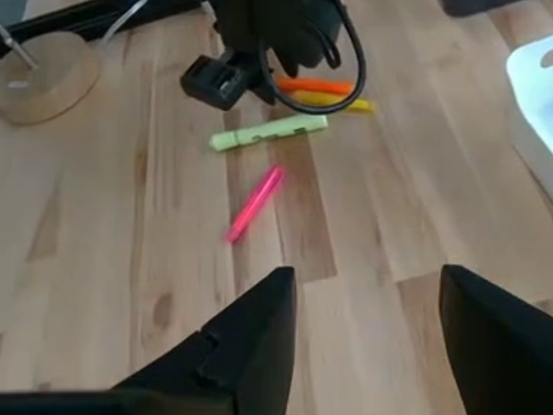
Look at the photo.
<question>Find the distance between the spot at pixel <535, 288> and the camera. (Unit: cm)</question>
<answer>About 34.6cm.</answer>
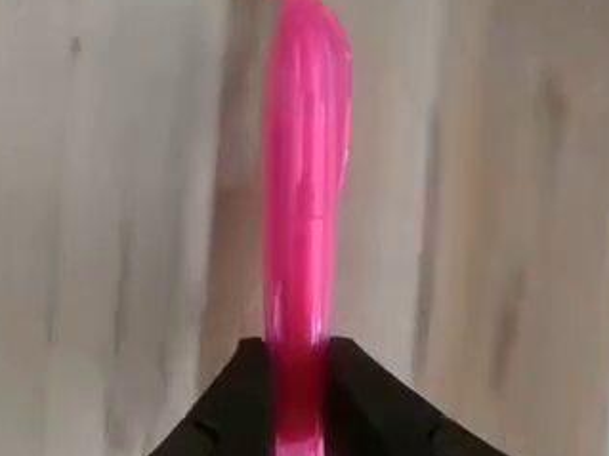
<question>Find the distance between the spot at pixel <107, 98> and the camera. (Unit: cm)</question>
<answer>About 12.4cm.</answer>
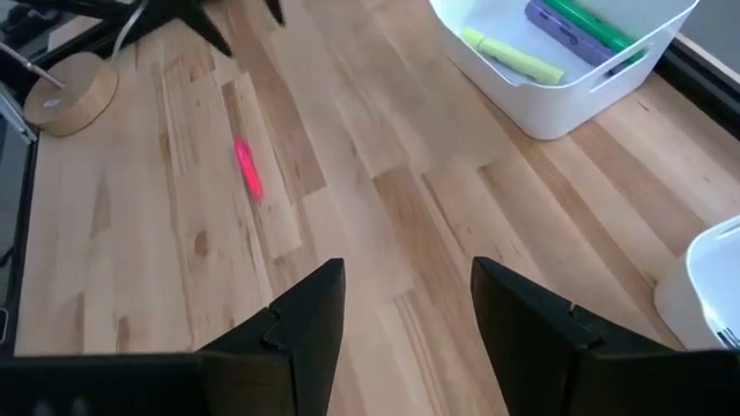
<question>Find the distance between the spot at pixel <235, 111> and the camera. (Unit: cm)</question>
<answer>About 47.7cm.</answer>
